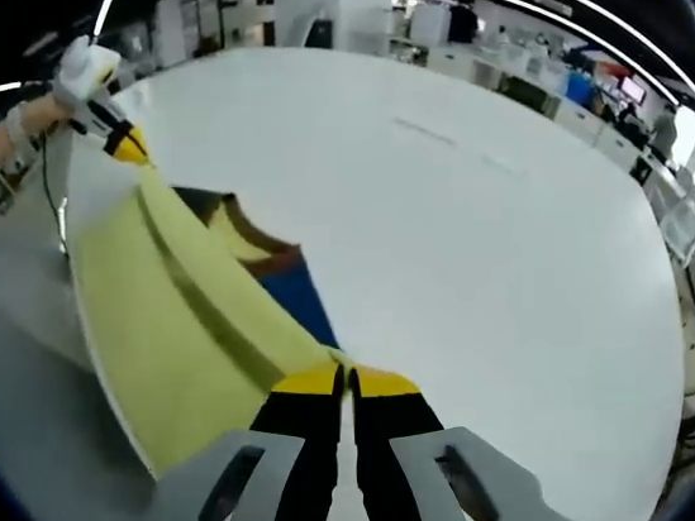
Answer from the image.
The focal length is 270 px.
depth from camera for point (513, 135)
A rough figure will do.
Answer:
19 inches or so.
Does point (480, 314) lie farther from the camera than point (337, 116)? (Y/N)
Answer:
N.
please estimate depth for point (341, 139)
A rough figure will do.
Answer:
About 15 inches.
